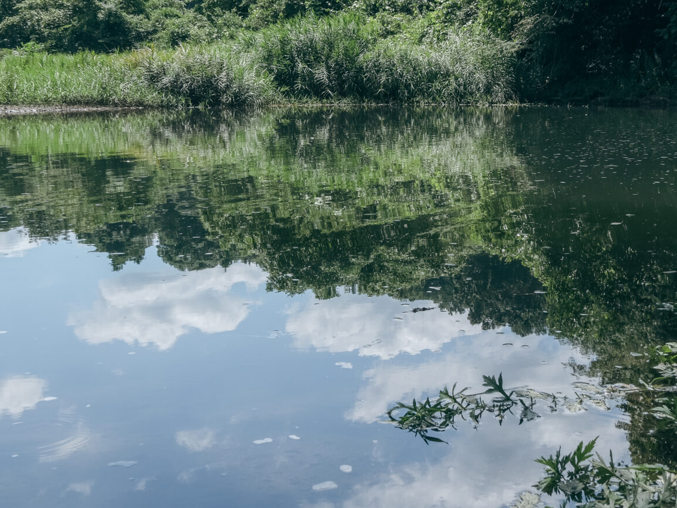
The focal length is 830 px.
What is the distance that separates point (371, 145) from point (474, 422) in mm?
11076

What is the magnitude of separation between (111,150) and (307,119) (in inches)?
280

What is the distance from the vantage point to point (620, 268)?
5.57m

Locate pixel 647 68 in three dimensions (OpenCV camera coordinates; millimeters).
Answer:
(9574, -5780, 24623)

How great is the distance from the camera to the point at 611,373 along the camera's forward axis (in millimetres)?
3802

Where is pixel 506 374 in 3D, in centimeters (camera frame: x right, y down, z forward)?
(80, 58, 392)

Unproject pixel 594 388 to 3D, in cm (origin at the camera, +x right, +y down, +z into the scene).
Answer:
(115, 61, 364)

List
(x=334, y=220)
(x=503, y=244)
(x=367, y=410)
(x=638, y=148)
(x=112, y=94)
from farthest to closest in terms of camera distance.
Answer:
(x=112, y=94)
(x=638, y=148)
(x=334, y=220)
(x=503, y=244)
(x=367, y=410)

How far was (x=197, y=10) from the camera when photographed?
43665 millimetres

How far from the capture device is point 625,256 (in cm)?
587

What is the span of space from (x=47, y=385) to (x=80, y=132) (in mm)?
15266

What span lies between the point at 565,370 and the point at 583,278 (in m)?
1.64

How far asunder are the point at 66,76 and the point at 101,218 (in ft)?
62.0

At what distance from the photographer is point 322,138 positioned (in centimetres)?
1572

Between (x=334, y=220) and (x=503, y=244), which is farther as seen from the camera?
(x=334, y=220)

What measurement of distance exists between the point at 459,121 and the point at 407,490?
17.0 meters

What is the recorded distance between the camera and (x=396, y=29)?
3055cm

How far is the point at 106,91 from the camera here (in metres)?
26.2

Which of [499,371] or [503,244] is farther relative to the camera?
[503,244]

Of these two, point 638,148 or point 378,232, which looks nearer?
point 378,232

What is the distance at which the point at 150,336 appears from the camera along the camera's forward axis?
4914 mm

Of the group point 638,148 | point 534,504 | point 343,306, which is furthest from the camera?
point 638,148

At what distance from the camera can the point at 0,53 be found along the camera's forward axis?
131ft
